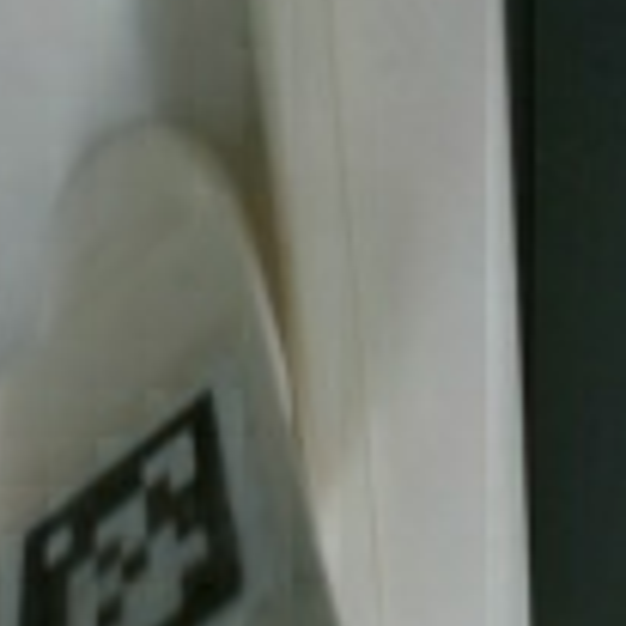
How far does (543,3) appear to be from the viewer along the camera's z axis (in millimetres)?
148

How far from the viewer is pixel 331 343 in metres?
0.122

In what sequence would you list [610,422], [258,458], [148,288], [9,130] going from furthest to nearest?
[610,422] > [9,130] > [148,288] > [258,458]

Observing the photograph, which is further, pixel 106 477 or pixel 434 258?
pixel 434 258

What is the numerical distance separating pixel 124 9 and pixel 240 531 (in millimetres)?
65

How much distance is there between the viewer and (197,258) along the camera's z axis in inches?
4.26

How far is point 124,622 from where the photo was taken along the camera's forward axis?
7.9 centimetres

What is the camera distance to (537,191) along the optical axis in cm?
15.5

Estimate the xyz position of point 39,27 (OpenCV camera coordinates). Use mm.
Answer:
(-38, -22, 130)

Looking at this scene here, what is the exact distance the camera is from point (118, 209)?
0.409 ft

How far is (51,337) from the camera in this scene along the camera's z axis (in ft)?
0.371

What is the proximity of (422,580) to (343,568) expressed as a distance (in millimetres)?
11

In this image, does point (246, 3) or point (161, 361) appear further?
point (246, 3)

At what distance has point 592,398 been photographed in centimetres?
16.5

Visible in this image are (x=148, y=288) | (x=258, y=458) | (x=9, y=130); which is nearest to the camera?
(x=258, y=458)

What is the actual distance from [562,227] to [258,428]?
0.276 feet

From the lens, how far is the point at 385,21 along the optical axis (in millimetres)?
114

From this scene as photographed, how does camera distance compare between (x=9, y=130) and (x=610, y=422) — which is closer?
(x=9, y=130)

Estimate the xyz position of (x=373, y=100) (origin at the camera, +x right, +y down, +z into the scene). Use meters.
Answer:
(0.007, -0.014, 0.116)

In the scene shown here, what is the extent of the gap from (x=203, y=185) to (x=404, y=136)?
0.094 feet

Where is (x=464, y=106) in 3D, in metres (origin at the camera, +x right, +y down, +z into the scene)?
(0.018, -0.014, 0.118)

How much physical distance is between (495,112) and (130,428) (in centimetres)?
5.1
